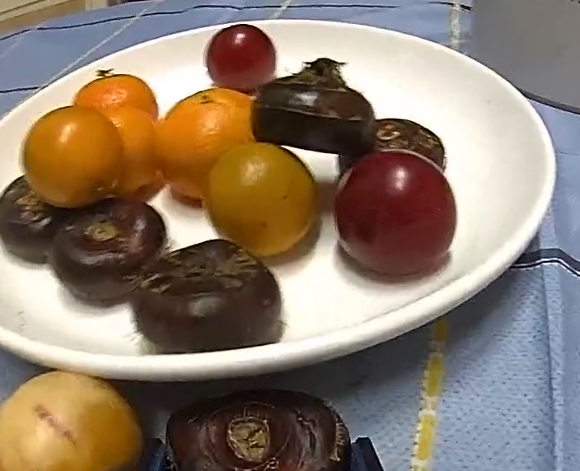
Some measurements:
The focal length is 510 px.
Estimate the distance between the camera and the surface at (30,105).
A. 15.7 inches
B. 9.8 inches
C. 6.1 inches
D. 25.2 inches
B
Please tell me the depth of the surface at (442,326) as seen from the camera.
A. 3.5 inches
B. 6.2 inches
B
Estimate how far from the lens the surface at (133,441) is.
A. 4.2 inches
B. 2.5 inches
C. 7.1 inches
A
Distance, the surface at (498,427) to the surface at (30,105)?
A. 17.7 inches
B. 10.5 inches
B
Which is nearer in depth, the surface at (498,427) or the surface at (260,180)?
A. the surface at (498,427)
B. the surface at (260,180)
A
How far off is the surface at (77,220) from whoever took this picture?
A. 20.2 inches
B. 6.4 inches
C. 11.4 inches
B
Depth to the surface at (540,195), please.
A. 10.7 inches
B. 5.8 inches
B
